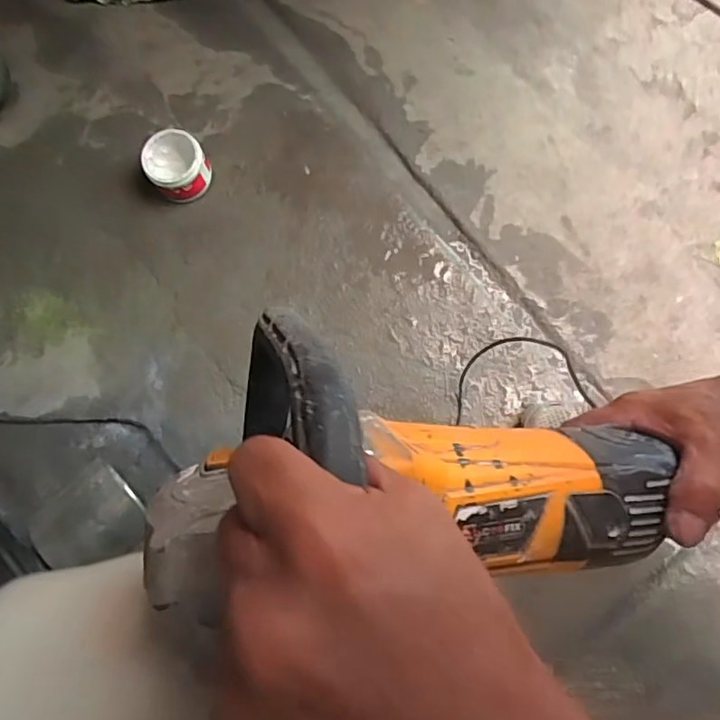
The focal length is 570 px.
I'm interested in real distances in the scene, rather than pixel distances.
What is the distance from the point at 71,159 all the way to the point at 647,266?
3.748 feet

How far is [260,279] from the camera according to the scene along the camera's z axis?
3.719 ft

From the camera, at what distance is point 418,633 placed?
14.5 centimetres

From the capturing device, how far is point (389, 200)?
1.137 meters

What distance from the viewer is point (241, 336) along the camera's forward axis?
3.580 ft

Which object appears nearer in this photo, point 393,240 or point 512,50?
point 393,240

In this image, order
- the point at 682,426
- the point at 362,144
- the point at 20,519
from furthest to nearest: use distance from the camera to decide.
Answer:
the point at 362,144 > the point at 20,519 > the point at 682,426

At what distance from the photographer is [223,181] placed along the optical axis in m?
1.142

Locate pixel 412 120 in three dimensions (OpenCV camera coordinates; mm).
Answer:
(106, -487, 1166)

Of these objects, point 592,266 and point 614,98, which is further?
point 614,98

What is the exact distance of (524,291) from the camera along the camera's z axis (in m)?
1.085

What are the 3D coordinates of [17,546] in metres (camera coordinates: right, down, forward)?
(-0.369, 0.201, 0.618)

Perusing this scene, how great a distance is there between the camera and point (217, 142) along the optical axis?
1.155 metres

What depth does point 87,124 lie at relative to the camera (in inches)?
45.33

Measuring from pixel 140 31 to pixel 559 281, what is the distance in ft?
3.375

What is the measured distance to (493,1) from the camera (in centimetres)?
127.0

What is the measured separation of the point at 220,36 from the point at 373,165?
17.49 inches

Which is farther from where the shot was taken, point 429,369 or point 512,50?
point 512,50

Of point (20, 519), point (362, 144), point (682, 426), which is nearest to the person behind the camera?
point (682, 426)

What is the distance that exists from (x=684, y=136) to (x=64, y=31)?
1.316 m

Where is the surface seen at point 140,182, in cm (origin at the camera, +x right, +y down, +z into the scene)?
(-43.3, -35.1, 113.1)

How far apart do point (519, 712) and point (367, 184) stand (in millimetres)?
1088

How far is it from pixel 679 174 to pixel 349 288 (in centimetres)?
71.8
